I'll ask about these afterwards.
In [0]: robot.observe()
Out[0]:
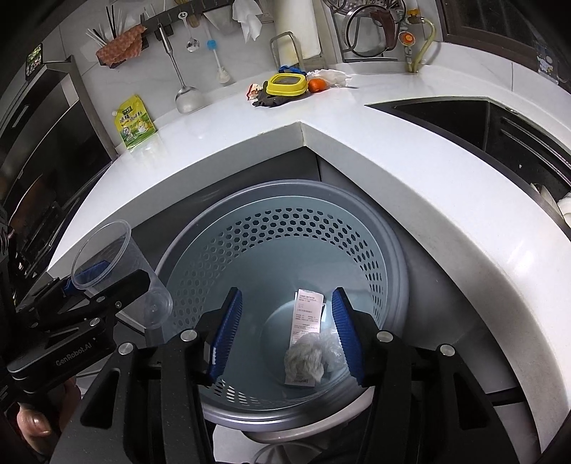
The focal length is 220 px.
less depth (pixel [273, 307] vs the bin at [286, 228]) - The bin at [286, 228].
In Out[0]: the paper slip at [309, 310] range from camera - 38.8 centimeters.
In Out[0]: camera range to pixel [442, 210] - 10.0 centimeters.
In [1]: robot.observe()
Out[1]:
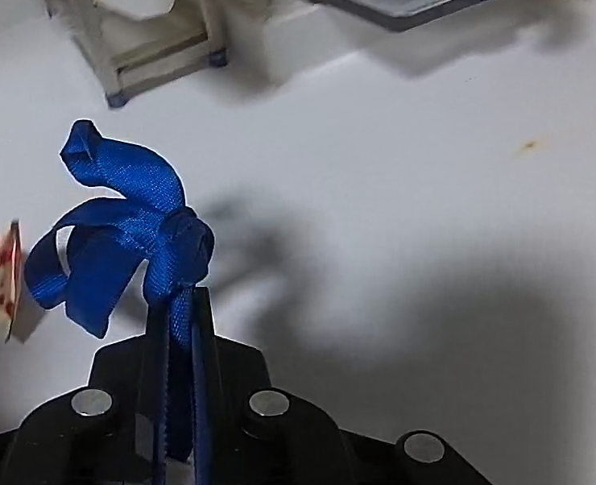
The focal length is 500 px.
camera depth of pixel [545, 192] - 21.5 centimeters.
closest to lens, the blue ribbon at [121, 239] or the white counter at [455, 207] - The blue ribbon.
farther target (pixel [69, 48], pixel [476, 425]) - Pixel [69, 48].
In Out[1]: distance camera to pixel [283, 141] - 24.4 centimeters.
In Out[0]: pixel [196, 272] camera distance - 28.0 centimeters.
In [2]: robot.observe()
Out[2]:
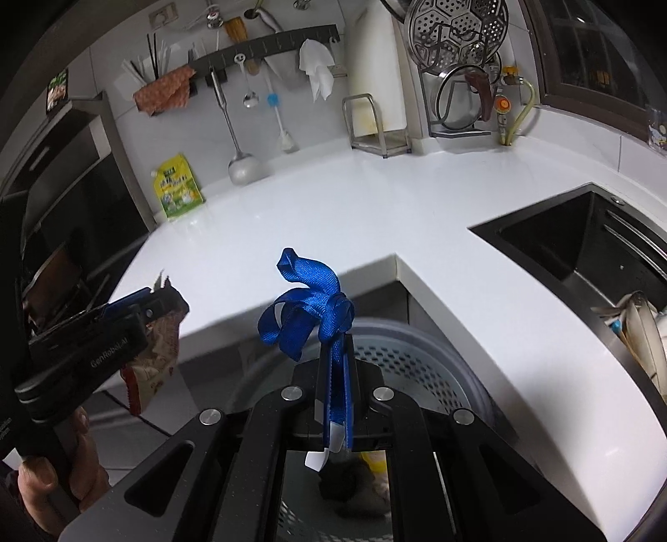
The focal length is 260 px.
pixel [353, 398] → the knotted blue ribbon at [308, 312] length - 4.9 centimeters.
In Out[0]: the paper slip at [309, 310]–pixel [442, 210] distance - 32.4 centimeters.
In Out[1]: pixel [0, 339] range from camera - 17.1 centimeters.
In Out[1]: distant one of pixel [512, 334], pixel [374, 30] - Pixel [374, 30].
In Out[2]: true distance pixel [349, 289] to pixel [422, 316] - 10.0 centimeters.
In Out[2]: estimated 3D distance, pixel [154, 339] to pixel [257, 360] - 15.7 centimeters.
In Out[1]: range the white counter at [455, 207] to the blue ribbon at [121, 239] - 14.9 centimeters.
